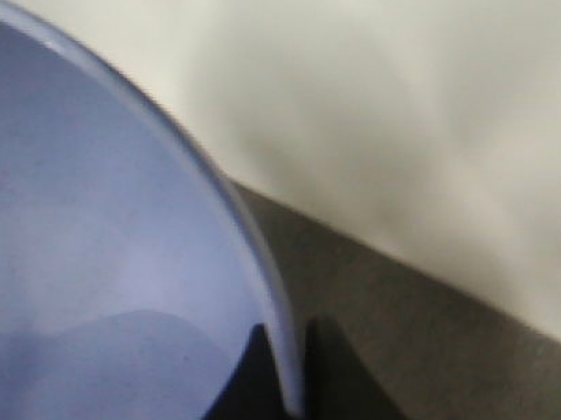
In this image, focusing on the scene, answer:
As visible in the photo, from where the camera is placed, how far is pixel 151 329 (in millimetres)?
143

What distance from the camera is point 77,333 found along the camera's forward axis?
0.149 m

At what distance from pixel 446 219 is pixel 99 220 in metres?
0.285

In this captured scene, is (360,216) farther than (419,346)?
Yes

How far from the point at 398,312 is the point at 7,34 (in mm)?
312

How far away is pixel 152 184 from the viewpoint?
0.438ft

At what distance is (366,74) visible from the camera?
0.344 m

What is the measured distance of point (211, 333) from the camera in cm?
13.7

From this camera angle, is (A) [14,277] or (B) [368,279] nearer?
(A) [14,277]

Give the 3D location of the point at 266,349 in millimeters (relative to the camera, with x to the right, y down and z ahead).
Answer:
(-2, 21, 102)

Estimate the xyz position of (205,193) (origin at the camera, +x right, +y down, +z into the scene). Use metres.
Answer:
(-0.013, -0.003, 0.121)

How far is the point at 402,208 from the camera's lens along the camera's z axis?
0.409 metres

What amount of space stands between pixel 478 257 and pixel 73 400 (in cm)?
29.7

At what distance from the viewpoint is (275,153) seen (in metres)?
0.446

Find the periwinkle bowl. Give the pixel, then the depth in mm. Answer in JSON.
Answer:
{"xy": [21, 231], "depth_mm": 147}

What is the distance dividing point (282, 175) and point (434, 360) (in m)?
0.161

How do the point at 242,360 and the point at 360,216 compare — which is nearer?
the point at 242,360

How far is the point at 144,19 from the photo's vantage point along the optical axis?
0.412 metres
